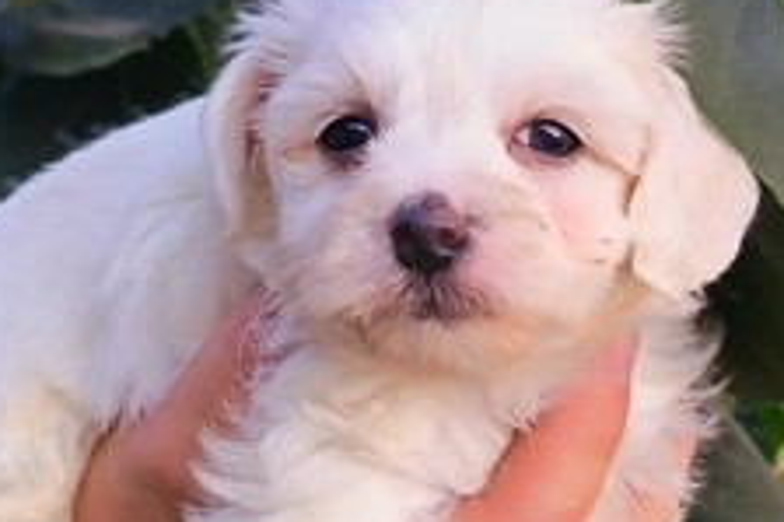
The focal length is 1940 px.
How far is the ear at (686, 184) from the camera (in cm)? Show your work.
Edges: (683, 80), (641, 283)
Actual span ~ 4.8 cm
Span in the image = sqrt((683 - 641)**2 + (283 - 80)**2) = 207 px
Depth = focal length * actual span / span in the image = 1940 * 4.8 / 207 = 45.0 cm
